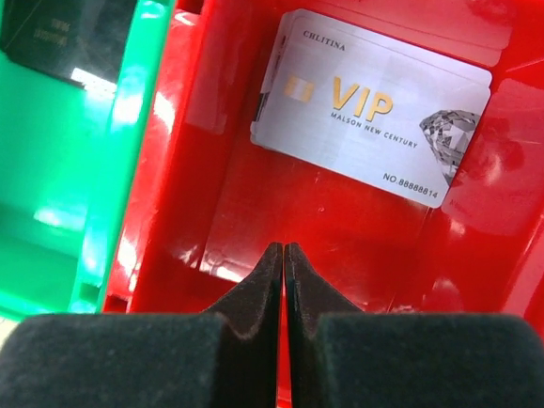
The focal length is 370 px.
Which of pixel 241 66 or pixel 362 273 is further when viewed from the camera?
pixel 362 273

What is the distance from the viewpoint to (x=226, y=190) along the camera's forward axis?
178 millimetres

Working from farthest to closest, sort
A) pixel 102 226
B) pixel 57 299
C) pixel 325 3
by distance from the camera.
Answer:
pixel 57 299 > pixel 325 3 > pixel 102 226

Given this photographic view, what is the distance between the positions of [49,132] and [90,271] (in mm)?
104

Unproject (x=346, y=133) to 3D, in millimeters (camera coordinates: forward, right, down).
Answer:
(156, 31, -30)

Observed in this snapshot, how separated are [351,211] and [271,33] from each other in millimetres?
86

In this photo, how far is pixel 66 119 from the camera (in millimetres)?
183

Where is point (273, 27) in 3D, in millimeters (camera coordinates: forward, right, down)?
(151, 1, -72)

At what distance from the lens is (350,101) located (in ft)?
0.502

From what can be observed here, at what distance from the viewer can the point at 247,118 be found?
0.166 m

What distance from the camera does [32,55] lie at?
172mm

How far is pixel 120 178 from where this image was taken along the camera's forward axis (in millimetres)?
108

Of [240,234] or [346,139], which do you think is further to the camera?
[240,234]

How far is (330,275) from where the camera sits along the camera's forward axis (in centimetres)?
18.3

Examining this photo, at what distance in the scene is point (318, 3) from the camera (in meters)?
0.142

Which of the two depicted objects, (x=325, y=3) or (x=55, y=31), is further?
(x=55, y=31)

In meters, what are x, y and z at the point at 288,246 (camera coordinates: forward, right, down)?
(0.137, 0.006, 0.016)

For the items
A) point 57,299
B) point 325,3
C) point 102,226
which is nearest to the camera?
point 102,226

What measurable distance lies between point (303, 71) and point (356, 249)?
8.6 cm

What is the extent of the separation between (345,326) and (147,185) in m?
0.089

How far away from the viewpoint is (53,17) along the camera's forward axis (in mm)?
167

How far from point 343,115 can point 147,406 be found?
141 millimetres

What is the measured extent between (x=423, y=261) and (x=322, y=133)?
77 mm
